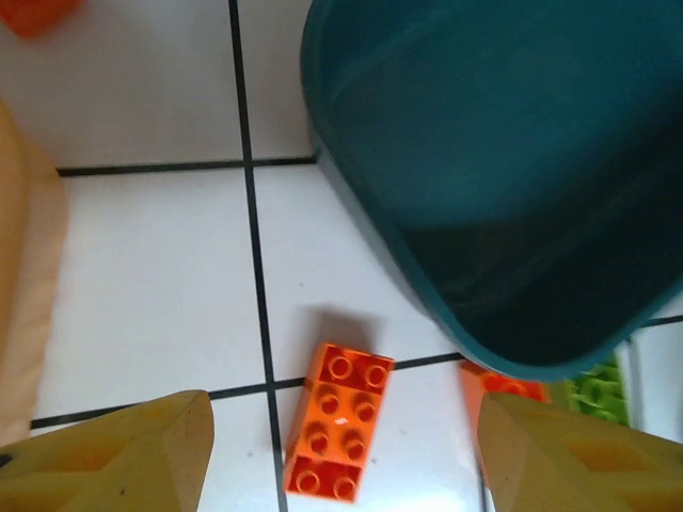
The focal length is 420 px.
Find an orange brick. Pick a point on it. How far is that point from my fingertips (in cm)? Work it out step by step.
Where the fingertips would meet: at (345, 412), depth ≈ 9.4 cm
Orange brick: at (336, 437), depth ≈ 17.5 cm
Ahead = object depth - fingertip depth = 17.5 - 9.4 = 8.1 cm
Right of the fingertips ≈ -0.3 cm
Down from the fingertips ≈ 4.1 cm
Distance = √(ahead² + right² + down²) = √(8.1² + (-0.3)² + 4.1²) = 9.1 cm
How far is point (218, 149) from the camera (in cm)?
18.5
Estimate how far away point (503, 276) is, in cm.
21.0
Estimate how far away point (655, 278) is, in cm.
16.2
